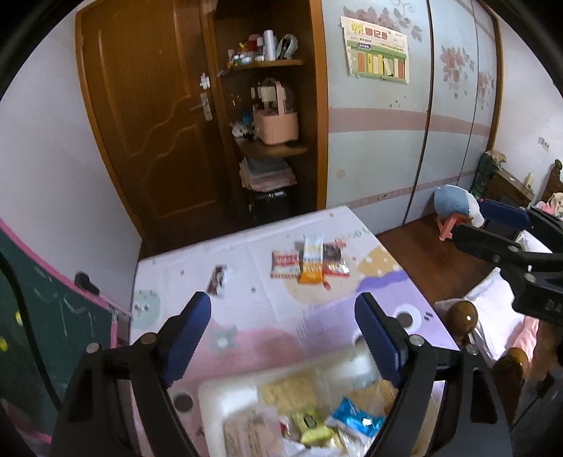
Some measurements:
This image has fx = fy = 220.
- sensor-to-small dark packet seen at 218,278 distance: 0.485 meters
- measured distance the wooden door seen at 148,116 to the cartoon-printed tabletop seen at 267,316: 1.366 meters
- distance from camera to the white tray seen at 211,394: 0.251 meters
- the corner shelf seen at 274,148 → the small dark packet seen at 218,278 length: 0.705 meters
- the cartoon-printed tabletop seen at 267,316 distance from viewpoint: 0.407 meters
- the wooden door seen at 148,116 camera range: 1.015 meters
